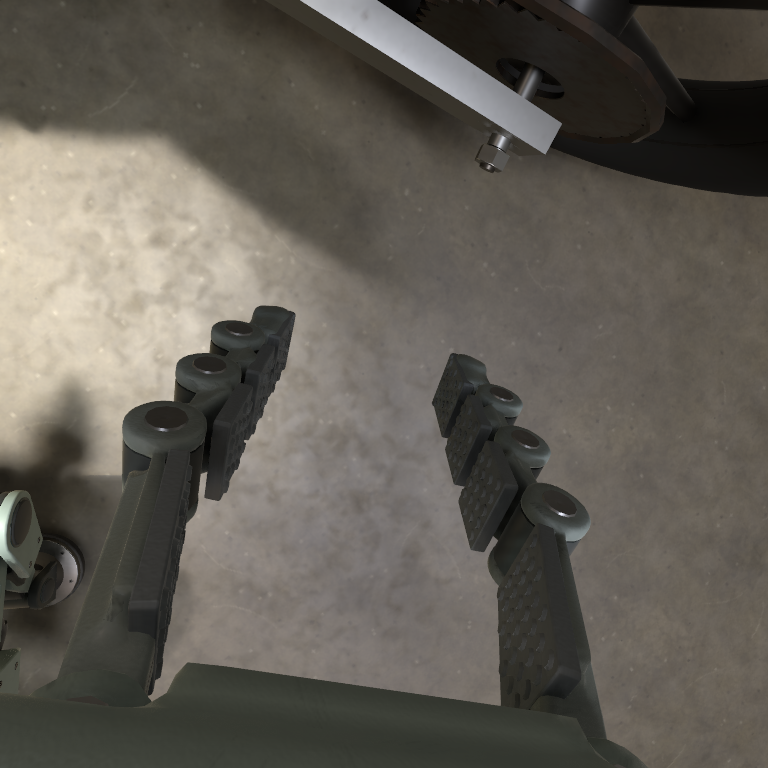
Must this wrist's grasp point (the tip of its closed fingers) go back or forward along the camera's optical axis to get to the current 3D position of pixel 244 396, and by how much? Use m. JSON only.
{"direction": "back", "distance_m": 0.046}

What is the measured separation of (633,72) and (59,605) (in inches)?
32.47

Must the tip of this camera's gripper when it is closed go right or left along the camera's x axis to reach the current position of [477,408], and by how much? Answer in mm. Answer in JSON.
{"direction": "right", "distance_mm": 33}

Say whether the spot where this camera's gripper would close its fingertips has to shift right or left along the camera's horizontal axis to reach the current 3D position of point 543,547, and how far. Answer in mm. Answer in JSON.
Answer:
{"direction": "right", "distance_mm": 37}

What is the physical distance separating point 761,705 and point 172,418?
3.732ft

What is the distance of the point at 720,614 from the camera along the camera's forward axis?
0.760 meters

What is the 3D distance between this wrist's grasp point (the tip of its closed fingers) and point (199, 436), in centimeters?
7.0

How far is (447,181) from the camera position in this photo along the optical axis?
0.626m

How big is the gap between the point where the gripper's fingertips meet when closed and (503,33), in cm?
30.2

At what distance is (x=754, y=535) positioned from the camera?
75.6 centimetres

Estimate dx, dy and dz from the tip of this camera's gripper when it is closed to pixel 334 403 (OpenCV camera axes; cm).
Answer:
(-6.3, 2.8, 48.0)

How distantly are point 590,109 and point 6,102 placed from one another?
650mm

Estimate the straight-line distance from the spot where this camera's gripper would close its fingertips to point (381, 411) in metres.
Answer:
0.493

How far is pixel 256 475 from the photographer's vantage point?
62.3 cm

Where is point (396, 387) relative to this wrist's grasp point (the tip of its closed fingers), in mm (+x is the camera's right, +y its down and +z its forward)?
(24, 5, 492)

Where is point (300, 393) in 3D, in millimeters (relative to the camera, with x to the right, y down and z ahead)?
(-115, 13, 622)

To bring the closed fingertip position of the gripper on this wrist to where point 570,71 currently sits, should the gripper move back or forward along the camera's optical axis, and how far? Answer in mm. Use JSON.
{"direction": "forward", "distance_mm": 168}

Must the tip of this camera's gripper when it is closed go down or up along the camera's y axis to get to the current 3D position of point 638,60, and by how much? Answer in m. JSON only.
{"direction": "up", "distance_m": 0.197}

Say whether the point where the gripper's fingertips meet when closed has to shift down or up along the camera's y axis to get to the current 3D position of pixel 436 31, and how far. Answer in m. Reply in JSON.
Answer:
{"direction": "up", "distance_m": 0.278}

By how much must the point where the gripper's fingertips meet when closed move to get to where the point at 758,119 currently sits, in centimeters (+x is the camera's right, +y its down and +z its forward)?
(33.1, -22.9, 24.3)
